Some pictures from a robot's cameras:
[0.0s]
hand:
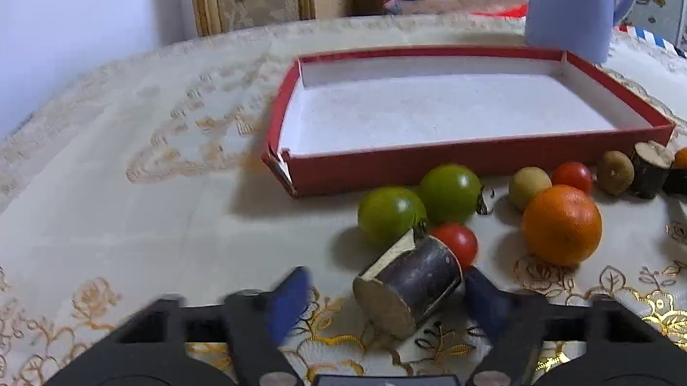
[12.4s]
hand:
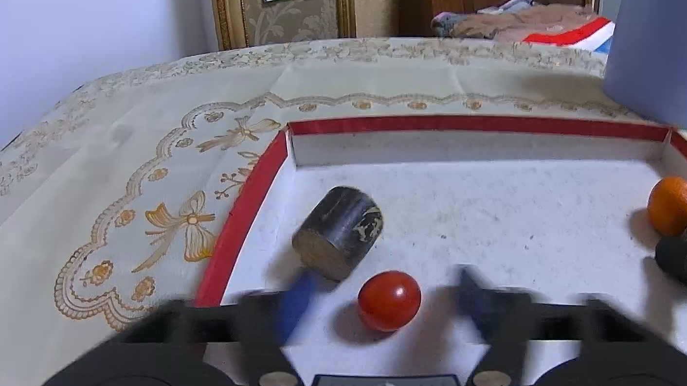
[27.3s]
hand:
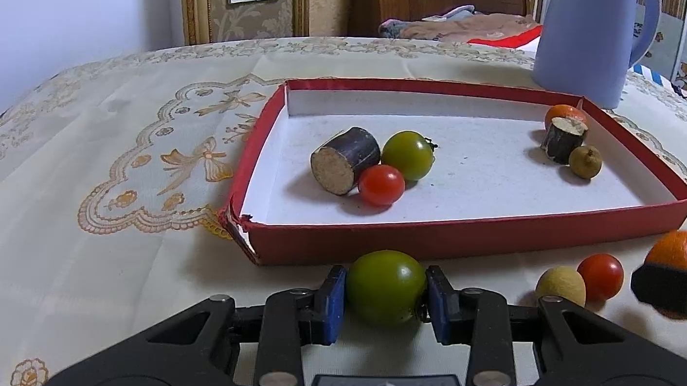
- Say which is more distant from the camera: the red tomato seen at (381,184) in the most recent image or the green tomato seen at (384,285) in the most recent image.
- The red tomato.
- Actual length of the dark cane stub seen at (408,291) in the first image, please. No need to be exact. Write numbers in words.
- Five centimetres.
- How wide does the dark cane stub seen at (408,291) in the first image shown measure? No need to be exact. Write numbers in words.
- Three centimetres.
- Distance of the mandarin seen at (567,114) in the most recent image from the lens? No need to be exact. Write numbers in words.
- Thirty-one centimetres.
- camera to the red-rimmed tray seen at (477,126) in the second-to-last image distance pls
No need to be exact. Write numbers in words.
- Twenty-five centimetres.
